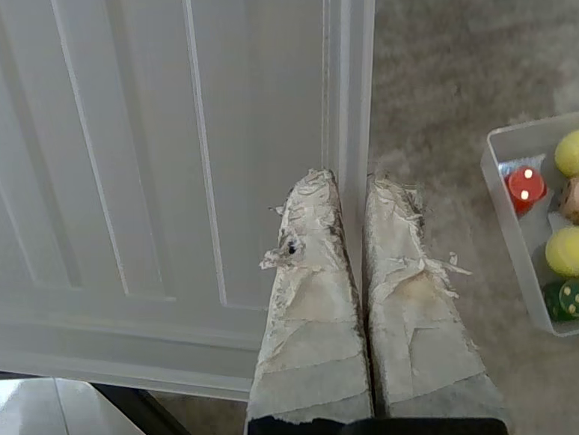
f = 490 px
(1) If the gripper fingers can only open to 12 centimetres, is the red die at (524,180) too wide to fit between them?
a) Yes
b) No
Solution: b
(2) To move the tennis ball at (573,248) onto the spot where the green die at (570,295) is, which way and how far in camera left/right, up/down and forward/back?
a) left: 0.9 centimetres, down: 5.7 centimetres, back: 1.0 centimetres
b) left: 0.9 centimetres, up: 5.7 centimetres, back: 1.0 centimetres
Solution: a
(3) Regarding the picture, is the red die at (524,180) down or up from the tennis ball at (573,248)?
a) up
b) down
Solution: a
(4) To be centred horizontally in the shot, must the red die at (524,180) move to the right or to the left?
a) left
b) right
Solution: a
